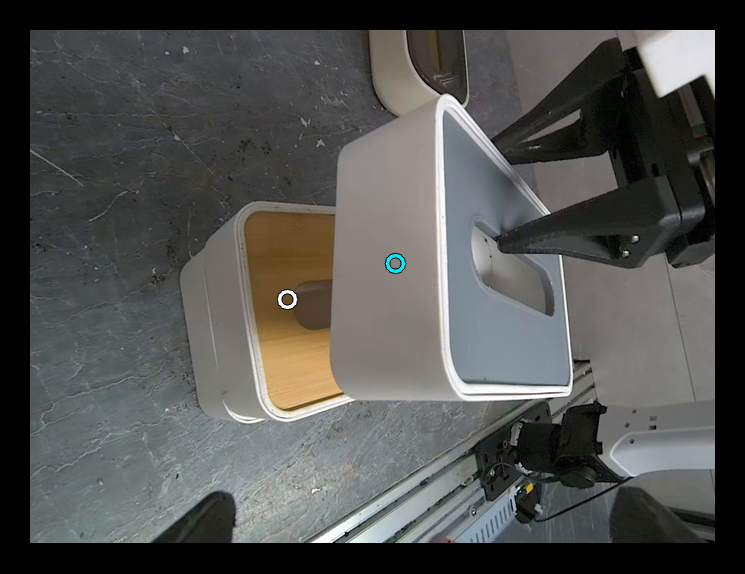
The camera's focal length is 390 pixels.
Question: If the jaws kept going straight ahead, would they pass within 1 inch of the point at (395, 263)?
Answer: no

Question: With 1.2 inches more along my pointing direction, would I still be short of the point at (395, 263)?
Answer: yes

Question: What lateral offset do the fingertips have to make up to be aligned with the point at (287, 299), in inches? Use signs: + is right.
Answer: -3.3

